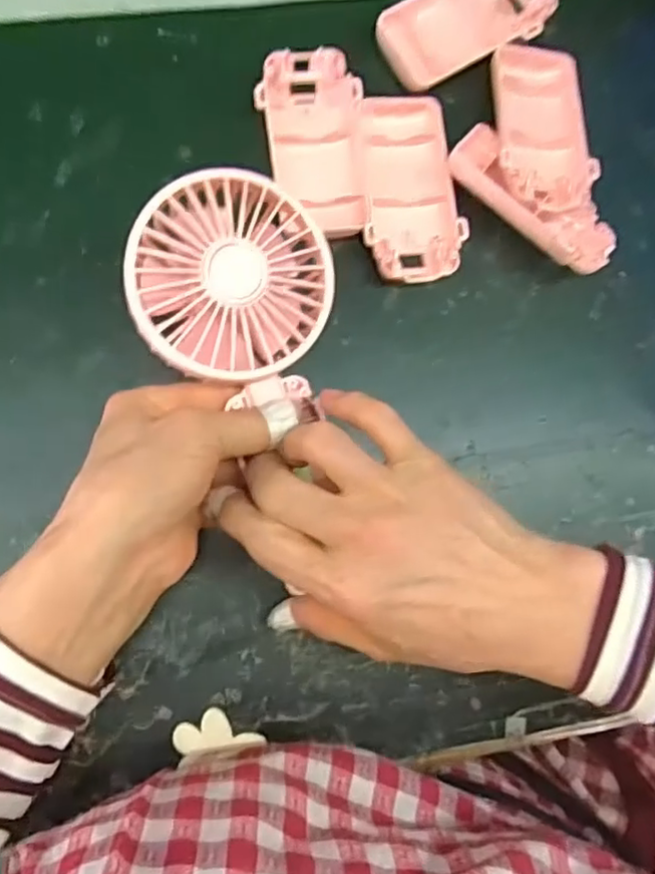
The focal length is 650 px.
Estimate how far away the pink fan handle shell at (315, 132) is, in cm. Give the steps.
Endpoints: (327, 47), (329, 238)
True size ≈ 9.7 cm
Apparent size = √((329 − 327)² + (238 − 47)²) = 191 px
Depth = focal length × true size / apparent size = 650 × 9.7 / 191 = 33.0 cm
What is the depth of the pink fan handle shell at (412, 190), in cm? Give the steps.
Endpoints: (407, 96), (419, 283)
True size ≈ 9.6 cm
Apparent size = √((419 − 407)² + (283 − 96)²) = 187 px
Depth = focal length × true size / apparent size = 650 × 9.6 / 187 = 33.4 cm
